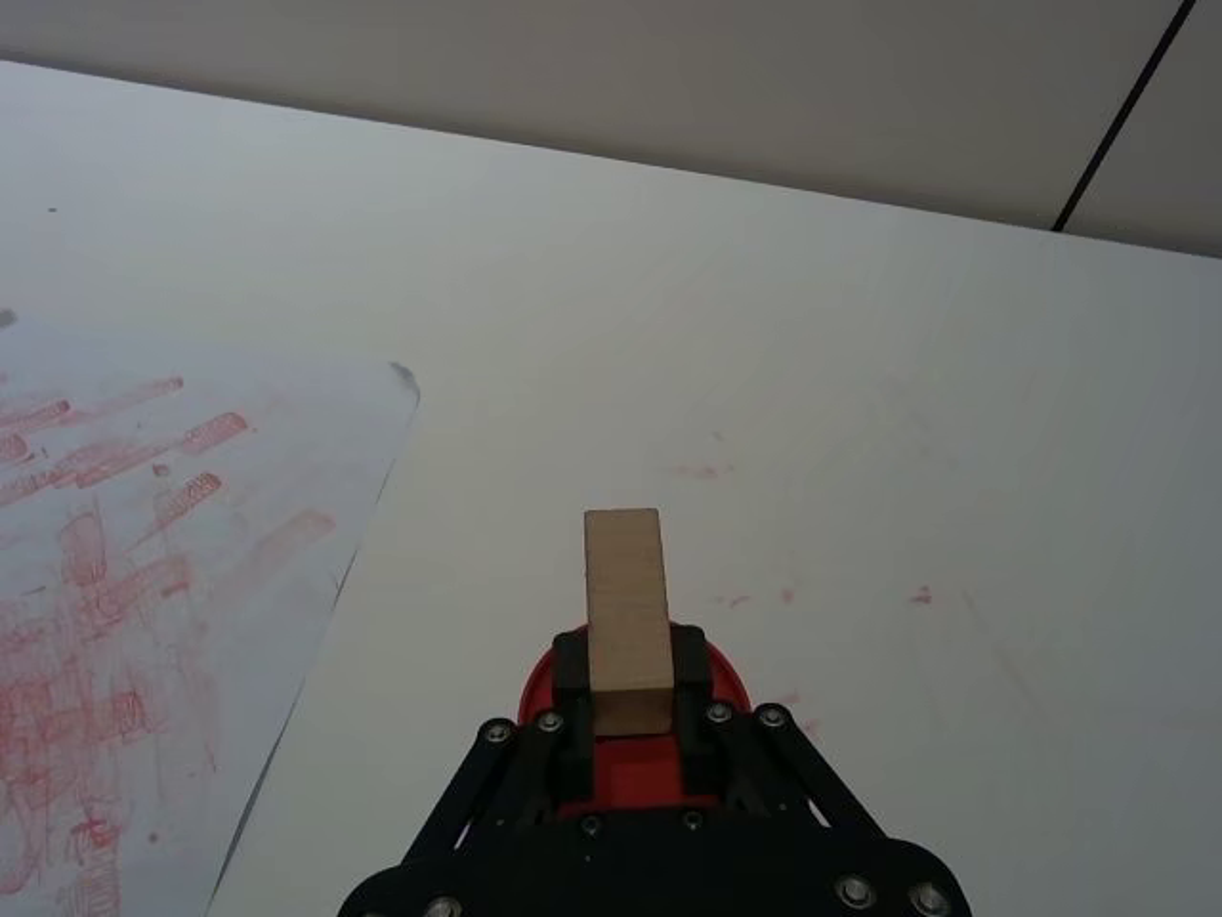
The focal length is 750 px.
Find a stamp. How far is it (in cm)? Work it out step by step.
Position in the image: (629, 616)
Edges: (622, 511), (635, 732)
Span in pixels = √((635 - 622)² + (732 - 511)²) = 221 px
Physical span ≈ 4.8 cm
Depth = focal length × physical span / span in pixels = 750 × 4.8 / 221 = 16.3 cm
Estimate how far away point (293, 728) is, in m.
0.207
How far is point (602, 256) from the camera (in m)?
0.327
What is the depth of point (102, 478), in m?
0.259
